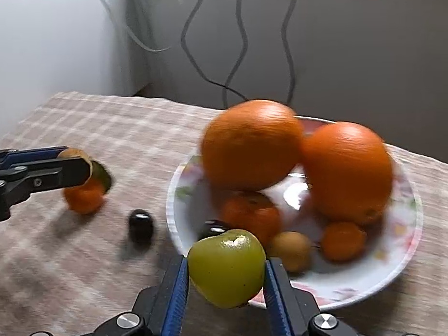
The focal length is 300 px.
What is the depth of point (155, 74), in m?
0.704
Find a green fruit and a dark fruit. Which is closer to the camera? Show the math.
Green fruit: pixel (226, 264), depth ~ 11.1 cm
Dark fruit: pixel (141, 221), depth ~ 20.8 cm
Depths: 11.1 < 20.8
Answer: green fruit
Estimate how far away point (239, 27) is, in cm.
51.0
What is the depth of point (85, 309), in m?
0.178
